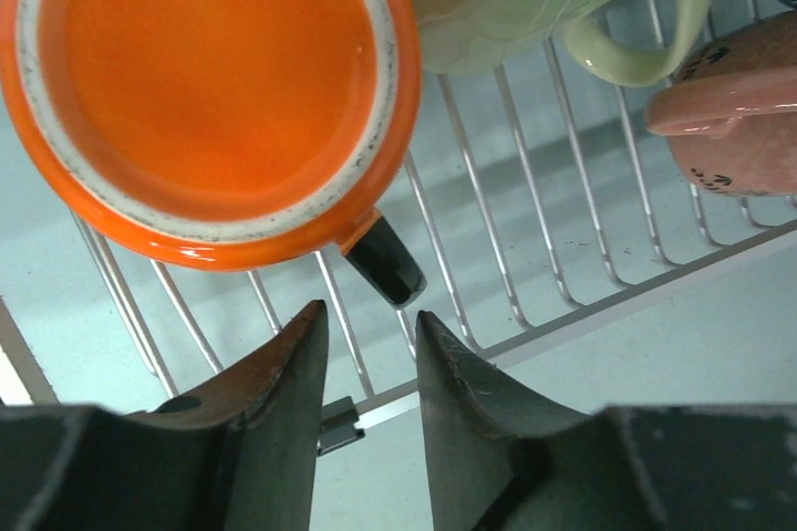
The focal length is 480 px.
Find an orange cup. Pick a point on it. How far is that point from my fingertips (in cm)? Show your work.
Where the fingertips would meet: pixel (367, 324), depth ≈ 14.9 cm
Orange cup: pixel (215, 115), depth ≈ 9.3 cm
Forward = object depth - fingertip depth = 9.3 - 14.9 = -5.6 cm
Right of the fingertips ≈ -2.9 cm
Down from the fingertips ≈ -4.7 cm
Total distance = sqrt(forward^2 + right^2 + down^2) = sqrt((-5.6)^2 + (-2.9)^2 + (-4.7)^2) = 7.9 cm
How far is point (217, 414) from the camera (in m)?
0.072
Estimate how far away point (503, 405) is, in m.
0.075
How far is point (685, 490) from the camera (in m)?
0.031
